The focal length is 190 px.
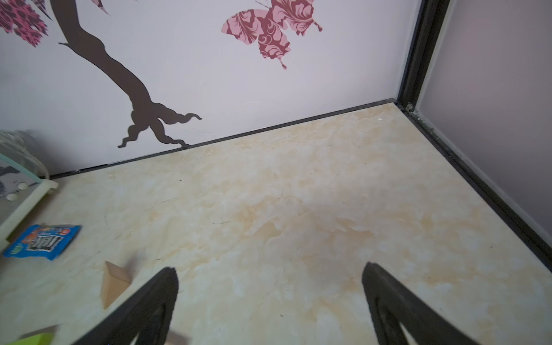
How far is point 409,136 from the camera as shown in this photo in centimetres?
36.6

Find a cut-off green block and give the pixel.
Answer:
(32,338)

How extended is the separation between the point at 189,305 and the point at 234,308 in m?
0.063

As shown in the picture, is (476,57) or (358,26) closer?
(476,57)

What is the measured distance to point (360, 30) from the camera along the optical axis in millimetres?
375

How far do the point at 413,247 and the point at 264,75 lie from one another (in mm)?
385

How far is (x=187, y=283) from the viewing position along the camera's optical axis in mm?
276

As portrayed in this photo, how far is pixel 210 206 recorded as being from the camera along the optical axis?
360 millimetres

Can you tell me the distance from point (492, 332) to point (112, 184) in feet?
2.222

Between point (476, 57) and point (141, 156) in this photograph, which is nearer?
point (476, 57)

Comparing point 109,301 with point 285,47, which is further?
point 285,47

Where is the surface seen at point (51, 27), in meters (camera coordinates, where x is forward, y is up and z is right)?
(0.366, 0.244, -0.414)

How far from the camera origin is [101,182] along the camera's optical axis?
0.494 m

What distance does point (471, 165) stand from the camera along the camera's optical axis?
1.013 ft

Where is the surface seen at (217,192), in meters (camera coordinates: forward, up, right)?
(0.380, -0.049, -0.102)

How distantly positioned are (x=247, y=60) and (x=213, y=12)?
96mm

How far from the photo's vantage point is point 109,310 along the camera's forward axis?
275 millimetres

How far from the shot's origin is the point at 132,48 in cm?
38.9

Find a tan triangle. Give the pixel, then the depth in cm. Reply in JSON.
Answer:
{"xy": [114, 282], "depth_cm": 27.4}
